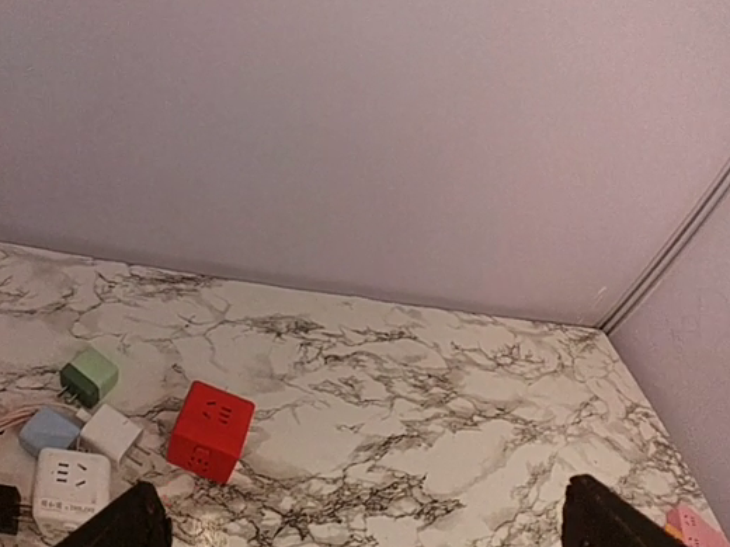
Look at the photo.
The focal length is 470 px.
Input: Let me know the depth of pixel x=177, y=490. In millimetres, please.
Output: I'd estimate 364mm.
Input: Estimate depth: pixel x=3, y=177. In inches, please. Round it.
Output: I'd estimate 17in.
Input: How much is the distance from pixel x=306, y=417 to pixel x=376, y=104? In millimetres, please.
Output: Around 350mm, point to point.
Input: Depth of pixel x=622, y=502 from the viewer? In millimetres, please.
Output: Around 76mm.
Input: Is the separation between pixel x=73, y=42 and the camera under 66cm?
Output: yes
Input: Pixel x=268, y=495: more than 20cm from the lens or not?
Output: yes
